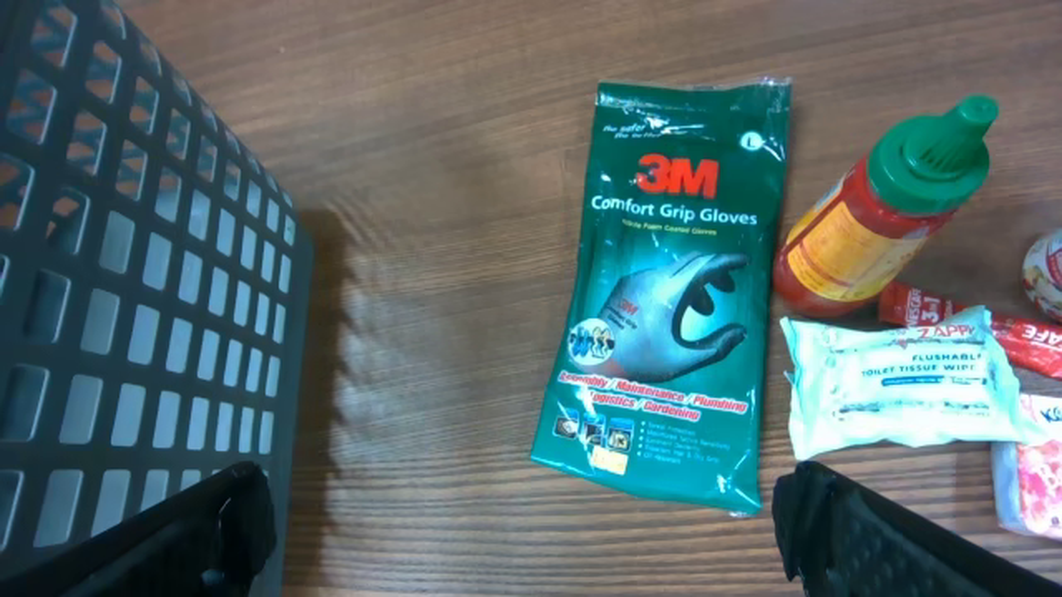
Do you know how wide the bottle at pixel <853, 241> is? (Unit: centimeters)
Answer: About 4.6 cm.
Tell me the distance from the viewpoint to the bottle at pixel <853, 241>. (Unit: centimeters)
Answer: About 26.0 cm.
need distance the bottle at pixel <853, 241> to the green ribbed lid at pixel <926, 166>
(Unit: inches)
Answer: About 2.1 in.
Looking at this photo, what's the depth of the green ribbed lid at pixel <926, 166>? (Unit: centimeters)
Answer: About 21.2 cm.
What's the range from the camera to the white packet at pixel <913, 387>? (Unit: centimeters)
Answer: About 29.7 cm.
